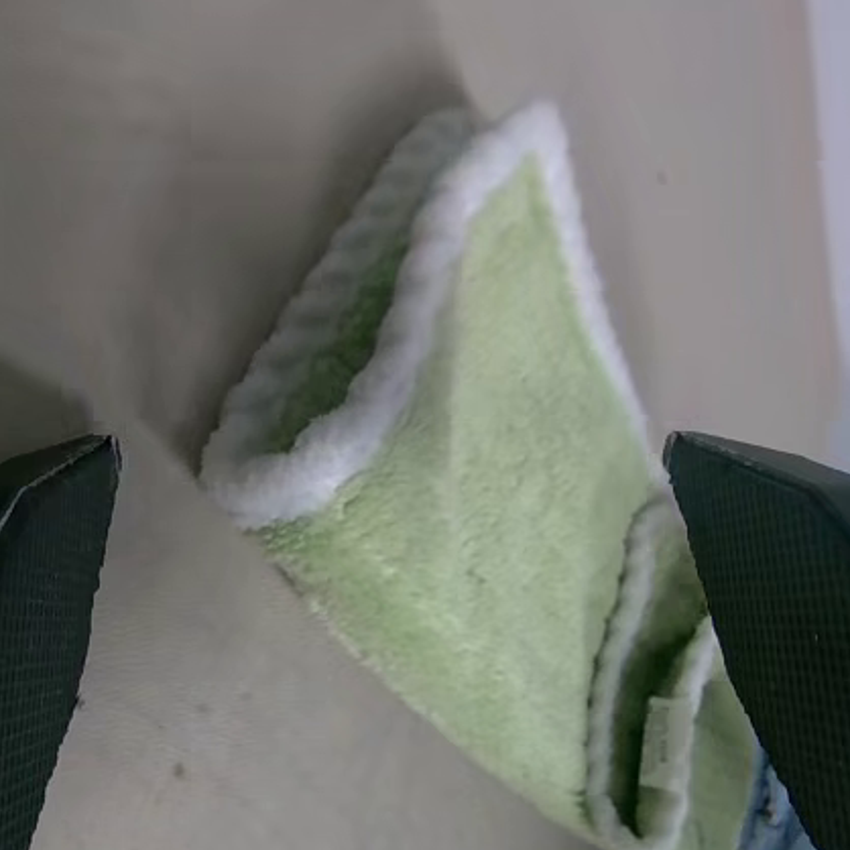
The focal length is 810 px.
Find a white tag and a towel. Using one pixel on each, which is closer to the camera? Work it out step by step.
White tag: pixel (668, 735), depth ≈ 19.7 cm
Towel: pixel (432, 444), depth ≈ 12.2 cm
Comparison: 12.2 < 19.7
Closer to the camera: towel
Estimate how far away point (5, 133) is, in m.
0.086
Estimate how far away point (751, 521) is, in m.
0.082
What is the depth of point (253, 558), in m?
0.118
